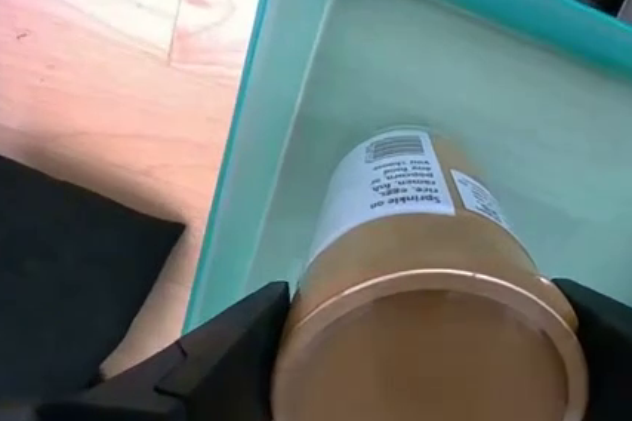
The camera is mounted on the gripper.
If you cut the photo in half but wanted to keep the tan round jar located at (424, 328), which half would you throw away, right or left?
Left.
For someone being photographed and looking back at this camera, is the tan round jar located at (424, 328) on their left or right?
Left.
